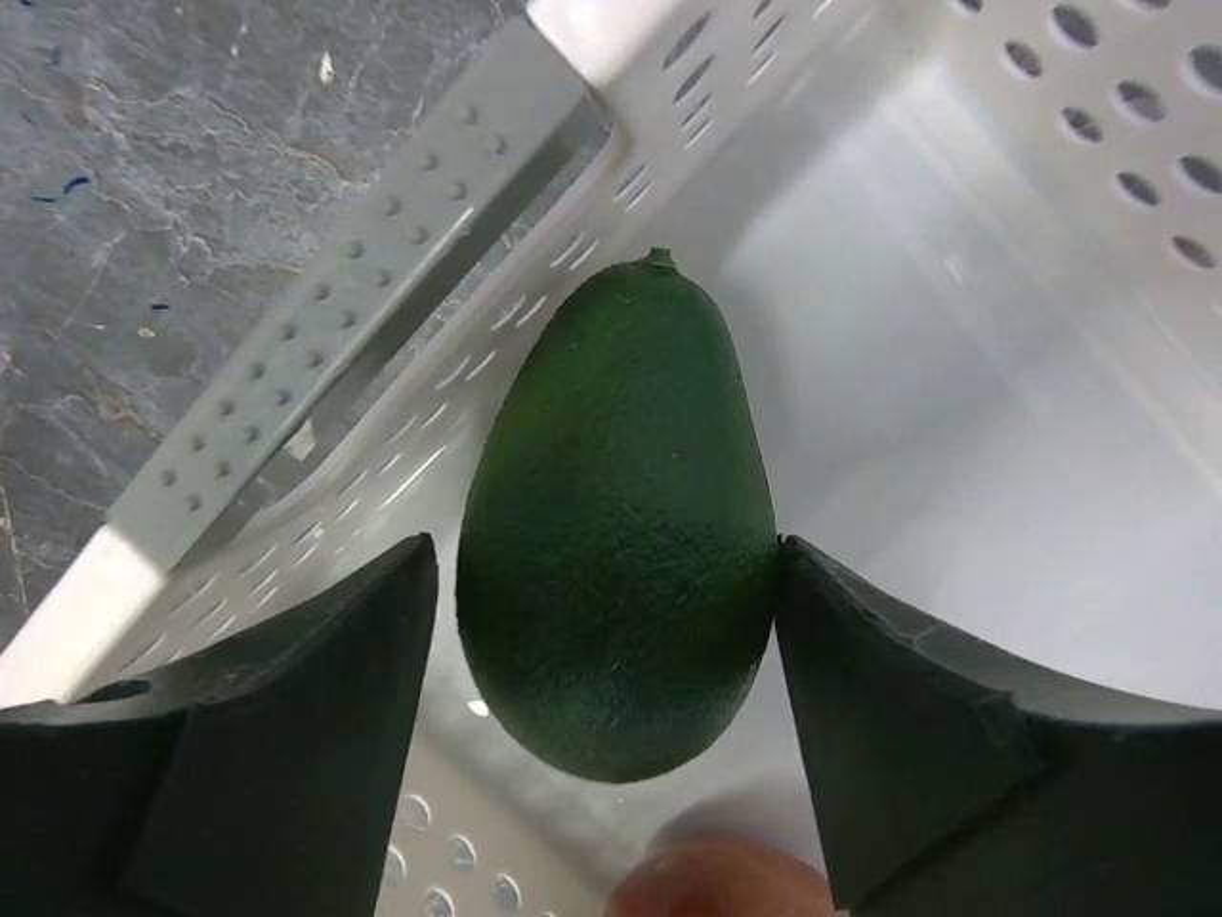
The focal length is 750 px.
**Compute the depth of the brown fruit in camera coordinates. Use cm.**
~15.8 centimeters

**width of the dark green avocado (cm)?**
~5.4 centimeters

**how far away is the dark green avocado from the camera in this shot
Use cm.**
~11.7 centimeters

**Kindly provide the distance between the dark green avocado at pixel (621, 518) and the brown fruit at pixel (697, 889). Use cm.**
~9.4 centimeters

